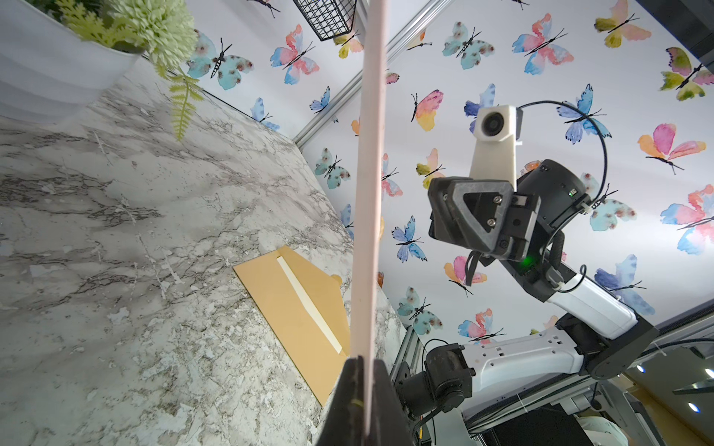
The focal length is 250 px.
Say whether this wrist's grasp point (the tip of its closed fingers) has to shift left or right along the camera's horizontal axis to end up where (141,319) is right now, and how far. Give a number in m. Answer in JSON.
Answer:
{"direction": "left", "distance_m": 0.201}

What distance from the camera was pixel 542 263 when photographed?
0.289 m

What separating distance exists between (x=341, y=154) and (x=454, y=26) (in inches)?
19.29

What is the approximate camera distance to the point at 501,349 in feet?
1.475

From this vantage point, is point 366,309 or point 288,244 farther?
point 288,244

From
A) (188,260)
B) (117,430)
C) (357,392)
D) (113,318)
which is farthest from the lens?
(188,260)

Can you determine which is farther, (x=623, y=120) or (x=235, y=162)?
(x=623, y=120)

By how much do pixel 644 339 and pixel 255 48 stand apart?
86.8cm

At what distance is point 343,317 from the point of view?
0.502 m

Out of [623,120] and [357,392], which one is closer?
[357,392]

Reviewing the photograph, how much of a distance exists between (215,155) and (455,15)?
76.7cm

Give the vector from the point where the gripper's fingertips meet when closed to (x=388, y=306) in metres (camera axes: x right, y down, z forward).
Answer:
(0.083, 0.169, 0.646)

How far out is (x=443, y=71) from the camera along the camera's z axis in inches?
29.84

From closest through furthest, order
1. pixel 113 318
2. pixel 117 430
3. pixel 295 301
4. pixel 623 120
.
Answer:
pixel 117 430 → pixel 113 318 → pixel 295 301 → pixel 623 120

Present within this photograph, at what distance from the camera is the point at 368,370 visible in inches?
2.79

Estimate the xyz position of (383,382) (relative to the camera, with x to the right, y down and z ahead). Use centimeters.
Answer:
(0.7, 4.5, 7.8)

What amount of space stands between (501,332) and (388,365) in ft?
1.322

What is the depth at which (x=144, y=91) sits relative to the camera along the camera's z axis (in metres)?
0.394

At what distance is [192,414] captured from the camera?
8.69 inches

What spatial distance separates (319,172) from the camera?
90.4 centimetres

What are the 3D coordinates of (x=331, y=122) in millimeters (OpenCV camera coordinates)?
(-100, -348, 881)

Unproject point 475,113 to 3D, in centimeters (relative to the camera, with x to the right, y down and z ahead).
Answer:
(33.5, -31.4, 73.2)

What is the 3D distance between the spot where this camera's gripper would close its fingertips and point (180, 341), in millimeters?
238

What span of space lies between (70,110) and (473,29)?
2.904ft

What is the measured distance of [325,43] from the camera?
2.201 ft

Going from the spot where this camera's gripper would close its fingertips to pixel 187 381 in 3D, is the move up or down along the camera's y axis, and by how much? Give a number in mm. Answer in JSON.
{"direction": "down", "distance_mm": 83}

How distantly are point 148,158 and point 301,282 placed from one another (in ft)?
0.916
